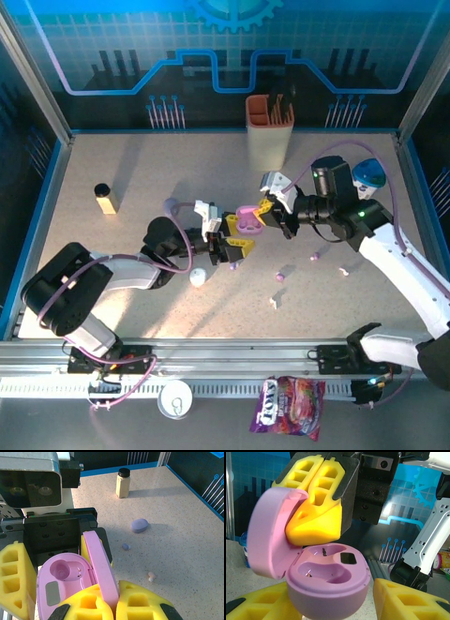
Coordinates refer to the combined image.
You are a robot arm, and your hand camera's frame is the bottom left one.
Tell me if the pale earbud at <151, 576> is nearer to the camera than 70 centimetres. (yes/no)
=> yes
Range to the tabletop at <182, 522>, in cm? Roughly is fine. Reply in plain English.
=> It's about 50 centimetres away.
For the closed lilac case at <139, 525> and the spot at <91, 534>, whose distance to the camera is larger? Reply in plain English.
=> the closed lilac case at <139, 525>
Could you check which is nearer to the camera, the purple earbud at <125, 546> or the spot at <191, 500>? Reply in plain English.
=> The purple earbud at <125, 546> is in front.
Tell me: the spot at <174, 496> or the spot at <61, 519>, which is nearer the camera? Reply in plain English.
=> It looks like the spot at <61, 519> is nearer.
